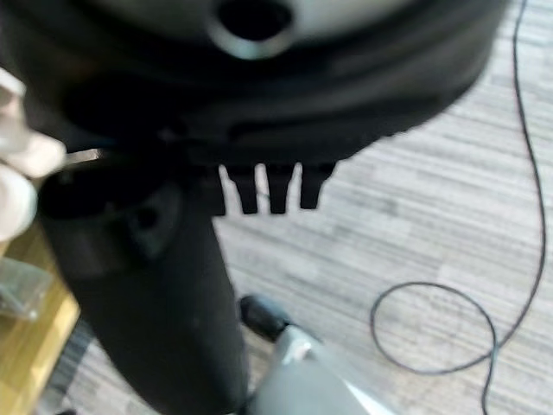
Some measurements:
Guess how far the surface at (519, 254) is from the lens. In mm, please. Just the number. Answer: 467
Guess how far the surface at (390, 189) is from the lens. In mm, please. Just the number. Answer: 540
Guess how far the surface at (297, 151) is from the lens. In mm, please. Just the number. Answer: 70
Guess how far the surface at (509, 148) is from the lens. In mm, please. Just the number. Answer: 513
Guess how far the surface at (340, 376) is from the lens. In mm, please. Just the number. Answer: 194
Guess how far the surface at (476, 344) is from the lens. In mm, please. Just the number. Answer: 447
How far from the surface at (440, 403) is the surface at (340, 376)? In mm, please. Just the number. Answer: 384
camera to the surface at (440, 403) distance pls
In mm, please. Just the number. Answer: 434
